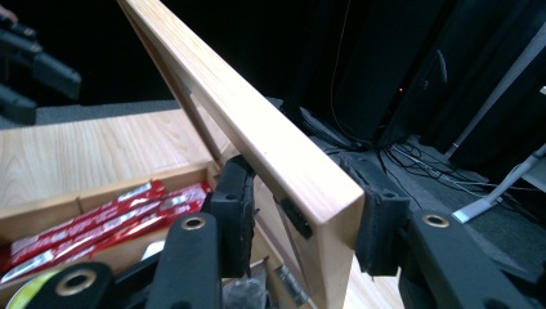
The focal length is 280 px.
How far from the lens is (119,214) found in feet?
0.920

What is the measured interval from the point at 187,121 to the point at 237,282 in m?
0.363

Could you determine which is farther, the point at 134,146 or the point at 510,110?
the point at 510,110

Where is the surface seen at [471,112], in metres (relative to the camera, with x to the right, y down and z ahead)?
(1.277, -0.267, 1.780)

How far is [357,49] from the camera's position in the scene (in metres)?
1.525

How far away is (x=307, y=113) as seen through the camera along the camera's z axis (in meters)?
1.799

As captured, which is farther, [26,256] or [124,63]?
[124,63]

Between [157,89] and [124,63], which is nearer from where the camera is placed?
[124,63]

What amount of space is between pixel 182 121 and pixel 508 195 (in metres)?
2.051

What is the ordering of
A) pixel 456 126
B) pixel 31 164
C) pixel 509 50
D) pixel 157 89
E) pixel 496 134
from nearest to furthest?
pixel 31 164
pixel 157 89
pixel 509 50
pixel 496 134
pixel 456 126

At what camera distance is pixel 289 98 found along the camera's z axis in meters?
1.657

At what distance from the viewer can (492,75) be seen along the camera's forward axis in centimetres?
161.6

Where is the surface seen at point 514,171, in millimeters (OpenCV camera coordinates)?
(1310, 95, 1504)

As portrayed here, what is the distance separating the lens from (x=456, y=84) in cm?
177.6

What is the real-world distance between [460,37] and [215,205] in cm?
175.1

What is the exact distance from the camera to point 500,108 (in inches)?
63.21

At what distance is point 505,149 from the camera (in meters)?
1.708

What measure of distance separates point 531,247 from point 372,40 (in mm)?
1373

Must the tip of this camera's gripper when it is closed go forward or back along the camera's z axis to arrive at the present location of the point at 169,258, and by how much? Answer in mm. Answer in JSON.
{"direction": "back", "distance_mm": 55}

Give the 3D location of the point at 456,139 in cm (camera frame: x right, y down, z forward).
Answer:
(127.3, -10.2, 192.5)

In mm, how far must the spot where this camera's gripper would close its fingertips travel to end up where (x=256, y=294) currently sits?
177

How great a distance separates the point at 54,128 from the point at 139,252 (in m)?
0.318

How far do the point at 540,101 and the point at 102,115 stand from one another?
2.208 m

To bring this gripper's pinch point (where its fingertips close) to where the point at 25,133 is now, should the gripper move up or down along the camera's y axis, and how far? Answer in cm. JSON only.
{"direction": "up", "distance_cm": 3.9}

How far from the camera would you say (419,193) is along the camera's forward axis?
5.242ft

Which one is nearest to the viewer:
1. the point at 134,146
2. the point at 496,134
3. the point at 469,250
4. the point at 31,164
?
the point at 469,250

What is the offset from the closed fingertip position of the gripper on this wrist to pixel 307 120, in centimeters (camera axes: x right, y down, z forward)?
(21.1, -22.3, 167.0)
